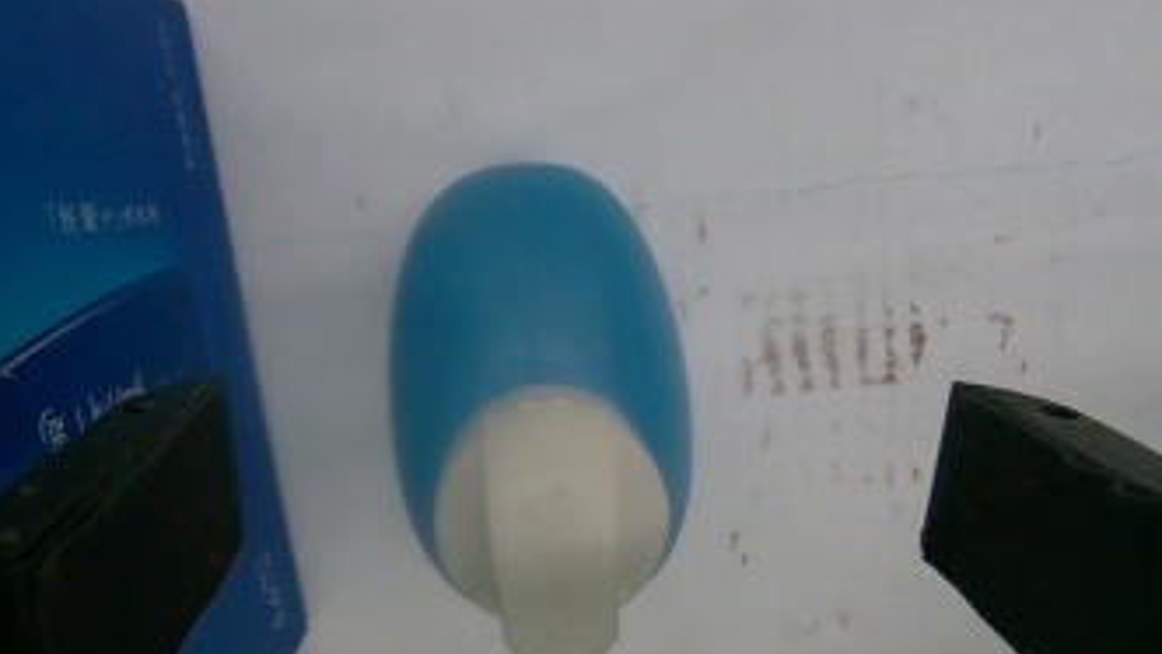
50 mm: is the matt white cap located at (551, 498) wider than that?
no

If you measured from the camera, would the box located at (5, 222) or the matt white cap located at (551, 498) be closer?
matt white cap

